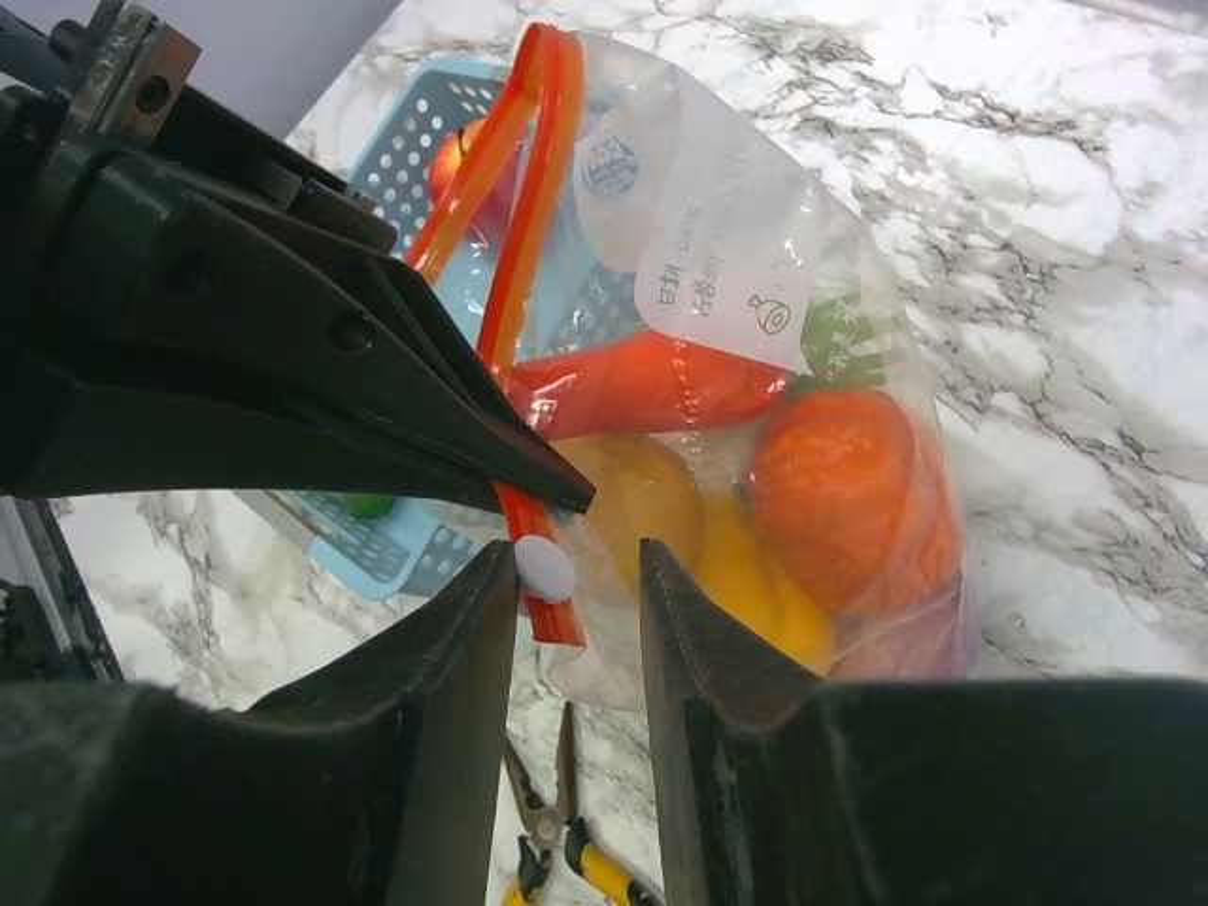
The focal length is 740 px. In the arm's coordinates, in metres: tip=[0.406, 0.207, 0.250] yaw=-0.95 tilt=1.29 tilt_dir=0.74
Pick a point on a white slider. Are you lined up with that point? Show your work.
White slider: at (542, 567)
Spot straight below the gripper: (786, 674)
Error right in the image: about -0.009 m
Error up in the image: about -0.001 m
Image right, in the arm's axes = (cos(yaw), sin(yaw)) = (cos(-0.95), sin(-0.95)) = (0.582, -0.813)
Image up, in the arm's axes = (-sin(yaw), cos(yaw)) = (0.813, 0.582)
Move = error right * image right + error up * image up = -0.009 * (0.582, -0.813) + (-0.001) * (0.813, 0.582) = (-0.006, 0.007) m
New position = tip + move = (0.406, 0.207) + (-0.006, 0.007) = (0.400, 0.214) m
Distance to move = sqrt((-0.006)^2 + 0.007^2) = 0.009 m
Lined up (within 0.02 m)? 0.009 < 0.02, so yes
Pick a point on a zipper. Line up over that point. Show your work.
Zipper: at (546, 167)
Spot straight below the gripper: (786, 674)
Error right in the image: about -0.009 m
Error up in the image: about 0.102 m
Image right, in the arm's axes = (cos(yaw), sin(yaw)) = (cos(-0.95), sin(-0.95)) = (0.582, -0.813)
Image up, in the arm's axes = (-sin(yaw), cos(yaw)) = (0.813, 0.582)
Move = error right * image right + error up * image up = -0.009 * (0.582, -0.813) + 0.102 * (0.813, 0.582) = (0.078, 0.067) m
New position = tip + move = (0.406, 0.207) + (0.078, 0.067) = (0.484, 0.274) m
Distance to move = sqrt(0.078^2 + 0.067^2) = 0.103 m
Lined up before the move (within 0.02 m)? 0.103 >= 0.02, so no
